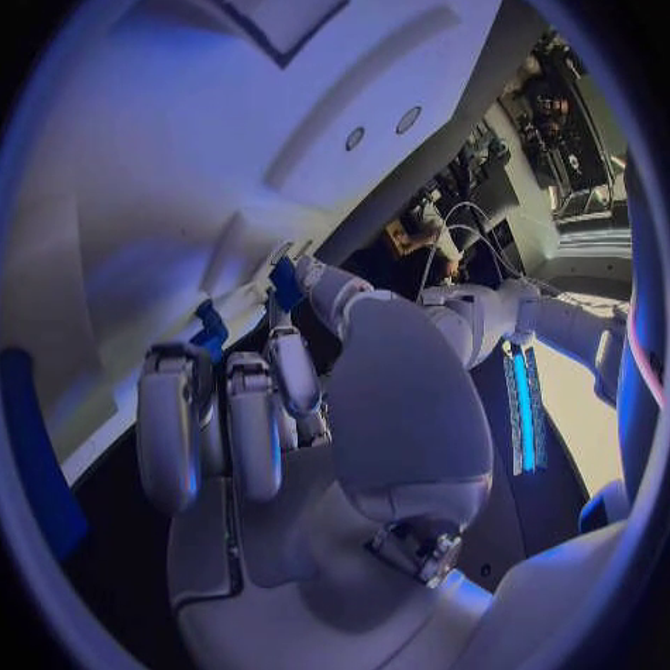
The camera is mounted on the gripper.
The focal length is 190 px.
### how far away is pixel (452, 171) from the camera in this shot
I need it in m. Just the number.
0.52

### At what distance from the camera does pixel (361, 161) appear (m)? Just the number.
0.11

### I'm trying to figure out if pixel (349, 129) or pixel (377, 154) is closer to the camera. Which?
pixel (349, 129)

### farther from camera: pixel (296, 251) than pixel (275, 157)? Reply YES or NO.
YES

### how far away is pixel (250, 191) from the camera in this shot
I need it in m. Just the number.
0.07

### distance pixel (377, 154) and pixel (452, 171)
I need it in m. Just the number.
0.67

